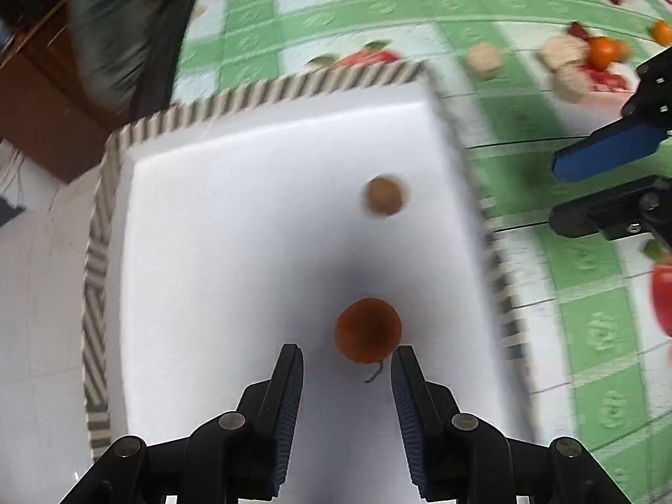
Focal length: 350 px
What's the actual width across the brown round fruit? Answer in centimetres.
That'd be about 2.2 cm.
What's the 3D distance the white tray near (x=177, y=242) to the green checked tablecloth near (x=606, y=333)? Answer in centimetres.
Straight line: 27.2 cm.
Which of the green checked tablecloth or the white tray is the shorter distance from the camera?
The green checked tablecloth is closer to the camera.
